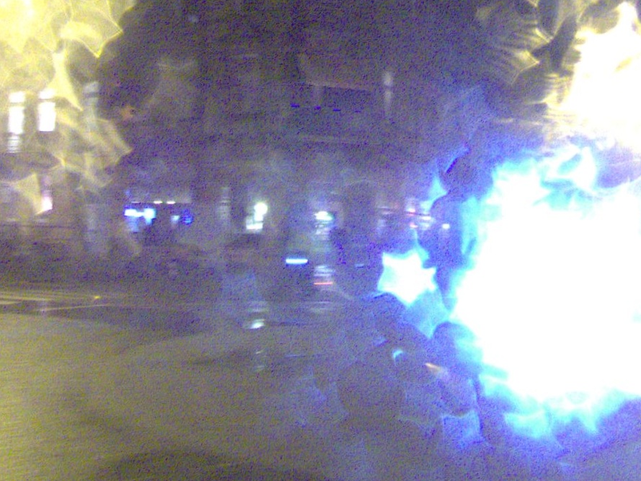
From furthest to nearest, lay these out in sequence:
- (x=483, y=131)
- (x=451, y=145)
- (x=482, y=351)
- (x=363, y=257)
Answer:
(x=483, y=131), (x=451, y=145), (x=363, y=257), (x=482, y=351)

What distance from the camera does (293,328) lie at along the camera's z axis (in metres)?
9.45

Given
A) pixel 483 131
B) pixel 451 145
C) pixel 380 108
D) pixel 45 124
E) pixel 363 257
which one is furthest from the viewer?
pixel 483 131

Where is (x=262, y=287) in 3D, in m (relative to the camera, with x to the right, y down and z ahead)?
(-1.50, 1.17, 18.36)

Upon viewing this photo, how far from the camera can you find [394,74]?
2711 cm

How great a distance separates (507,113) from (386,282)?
2756 cm

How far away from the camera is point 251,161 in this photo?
24.6 meters

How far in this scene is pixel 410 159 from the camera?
29.4 m

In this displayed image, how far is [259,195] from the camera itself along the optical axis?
80.0 feet

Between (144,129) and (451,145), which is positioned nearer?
(144,129)

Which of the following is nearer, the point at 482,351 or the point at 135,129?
the point at 482,351

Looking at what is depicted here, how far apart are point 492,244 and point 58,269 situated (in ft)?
47.4

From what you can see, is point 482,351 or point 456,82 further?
point 456,82

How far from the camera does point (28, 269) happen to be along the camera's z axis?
20274mm

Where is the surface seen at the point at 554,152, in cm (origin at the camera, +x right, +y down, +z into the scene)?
(1865, -679, 5777)

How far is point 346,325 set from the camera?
33.4ft

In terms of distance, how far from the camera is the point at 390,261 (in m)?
27.0

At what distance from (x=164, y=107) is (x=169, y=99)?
14.7 inches

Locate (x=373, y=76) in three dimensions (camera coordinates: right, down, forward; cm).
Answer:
(185, -561, 2522)

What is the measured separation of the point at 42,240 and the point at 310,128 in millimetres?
10262

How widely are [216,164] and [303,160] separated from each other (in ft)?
10.9

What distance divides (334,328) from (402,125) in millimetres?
19640

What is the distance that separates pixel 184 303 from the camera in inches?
541
